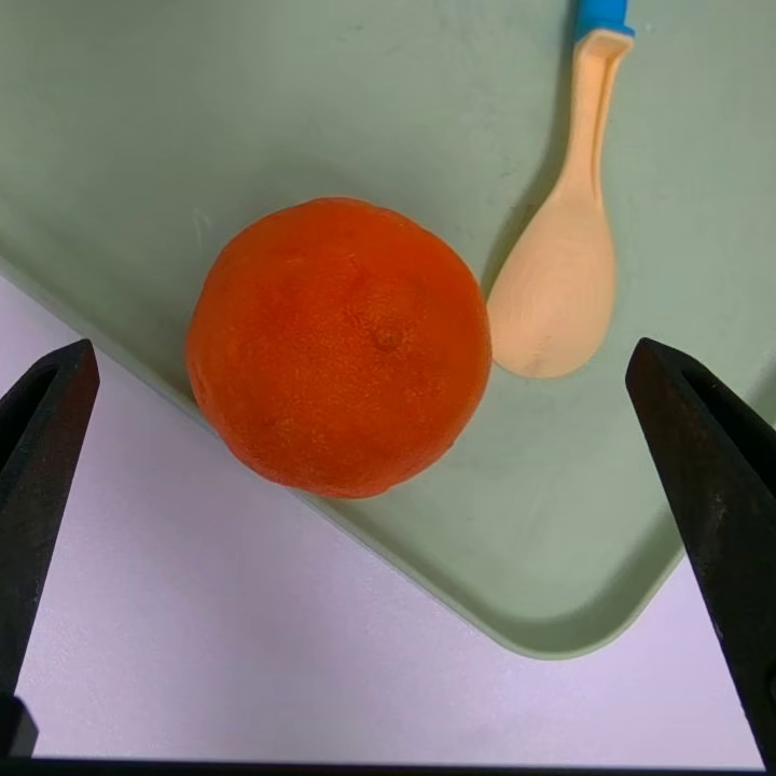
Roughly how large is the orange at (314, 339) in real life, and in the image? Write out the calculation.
Physical span: about 6.7 cm
Edge pixels: (198, 301), (481, 395)
Apparent span = sqrt((481 - 198)^2 + (395 - 301)^2) = 298 px
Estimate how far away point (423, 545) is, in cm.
22.7
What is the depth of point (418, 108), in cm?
21.6
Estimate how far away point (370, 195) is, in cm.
21.6
